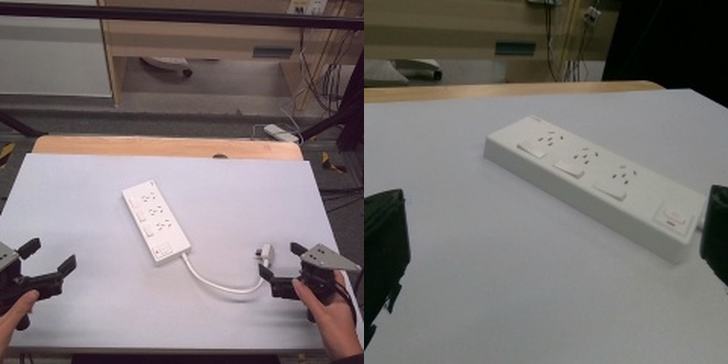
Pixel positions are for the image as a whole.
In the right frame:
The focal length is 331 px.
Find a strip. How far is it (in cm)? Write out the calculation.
Pixel: (593, 178)
Endpoints: (493, 131), (694, 232)
Size in the image = √((694 − 493)² + (232 − 131)²) = 225 px
Real size ≈ 21.2 cm
Depth = focal length × real size ÷ size in the image = 331 × 21.2 ÷ 225 = 31.2 cm
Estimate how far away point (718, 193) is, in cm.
8.6
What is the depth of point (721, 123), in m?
0.552
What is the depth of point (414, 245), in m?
0.247
